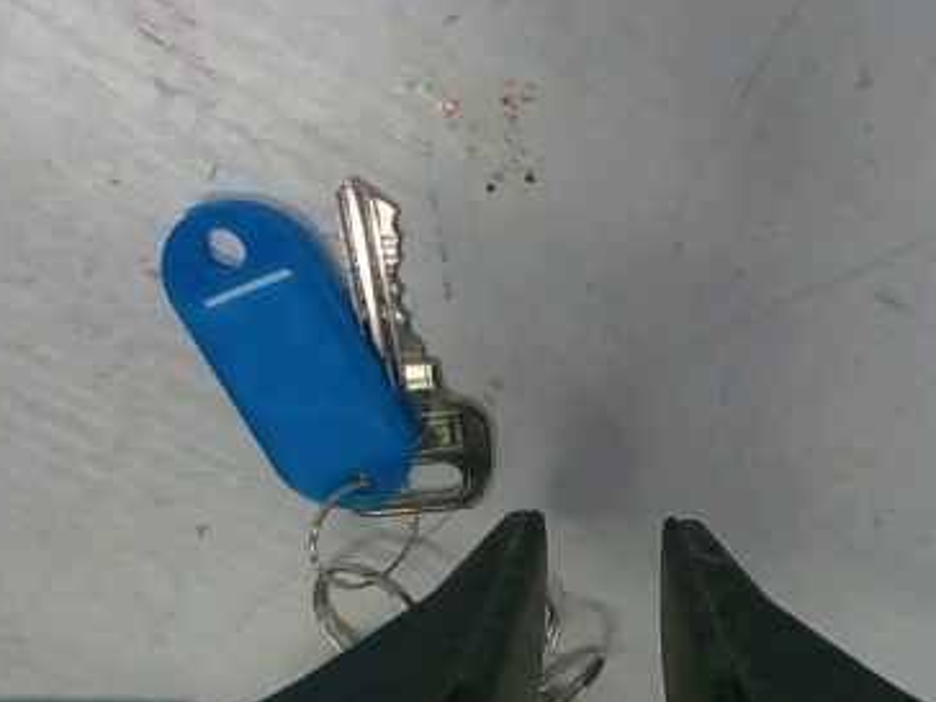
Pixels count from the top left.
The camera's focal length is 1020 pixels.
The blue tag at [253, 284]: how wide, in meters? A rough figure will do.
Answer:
That'd be about 0.02 meters.
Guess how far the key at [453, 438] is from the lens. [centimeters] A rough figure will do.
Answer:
It's roughly 15 centimeters from the lens.
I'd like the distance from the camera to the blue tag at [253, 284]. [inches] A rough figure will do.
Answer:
Somewhere near 5 inches.
